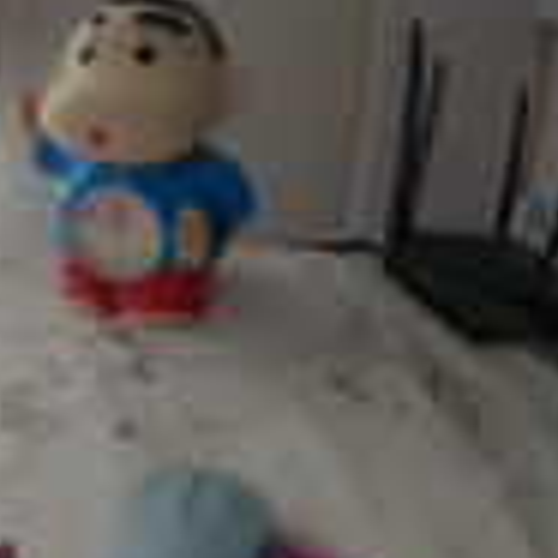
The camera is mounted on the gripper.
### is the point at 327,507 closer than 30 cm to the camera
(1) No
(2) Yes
2

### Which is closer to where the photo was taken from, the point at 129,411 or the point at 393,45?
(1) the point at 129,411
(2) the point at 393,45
1

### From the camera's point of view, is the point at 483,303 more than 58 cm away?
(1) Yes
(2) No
2

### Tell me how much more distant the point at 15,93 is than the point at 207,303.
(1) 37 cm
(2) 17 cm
2

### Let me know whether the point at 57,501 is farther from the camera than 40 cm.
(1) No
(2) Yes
1

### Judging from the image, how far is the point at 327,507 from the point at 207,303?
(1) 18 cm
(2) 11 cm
1

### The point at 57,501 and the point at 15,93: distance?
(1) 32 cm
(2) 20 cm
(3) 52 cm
3

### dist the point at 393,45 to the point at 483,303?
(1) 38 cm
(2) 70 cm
1

